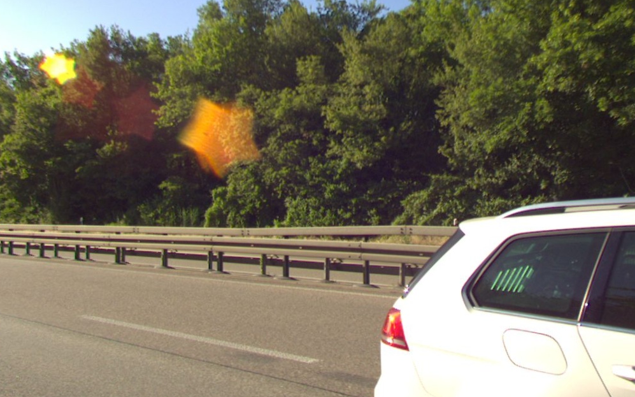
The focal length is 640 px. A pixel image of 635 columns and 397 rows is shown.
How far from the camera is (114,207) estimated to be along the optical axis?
49.3 metres

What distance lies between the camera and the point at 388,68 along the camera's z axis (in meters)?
33.6

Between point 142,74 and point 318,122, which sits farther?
point 142,74

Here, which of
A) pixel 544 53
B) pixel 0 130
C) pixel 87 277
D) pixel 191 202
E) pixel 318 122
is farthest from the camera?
pixel 0 130

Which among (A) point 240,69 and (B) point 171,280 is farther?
(A) point 240,69

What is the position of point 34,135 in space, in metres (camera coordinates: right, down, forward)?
(-21.83, -4.71, 48.89)

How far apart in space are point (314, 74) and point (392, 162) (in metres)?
7.46

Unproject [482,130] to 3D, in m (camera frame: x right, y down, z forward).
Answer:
(7.73, -3.07, 29.71)

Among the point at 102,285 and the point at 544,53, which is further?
the point at 544,53

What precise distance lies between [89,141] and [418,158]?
85.6 feet

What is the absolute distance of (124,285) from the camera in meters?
11.8

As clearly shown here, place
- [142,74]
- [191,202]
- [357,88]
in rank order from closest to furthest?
[357,88]
[191,202]
[142,74]

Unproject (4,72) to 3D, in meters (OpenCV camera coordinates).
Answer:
(-28.40, -11.05, 57.47)

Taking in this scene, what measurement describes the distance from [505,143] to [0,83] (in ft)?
162

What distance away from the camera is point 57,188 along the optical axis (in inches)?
2016

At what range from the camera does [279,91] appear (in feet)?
128

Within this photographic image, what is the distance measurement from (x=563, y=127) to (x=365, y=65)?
9.90 m

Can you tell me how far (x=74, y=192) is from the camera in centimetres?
5209

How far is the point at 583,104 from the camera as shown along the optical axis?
24.7 m

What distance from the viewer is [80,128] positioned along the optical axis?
4687 cm

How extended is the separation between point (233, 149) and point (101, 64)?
17933mm

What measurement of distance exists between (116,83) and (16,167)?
35.2 ft

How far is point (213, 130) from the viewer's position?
48096 millimetres
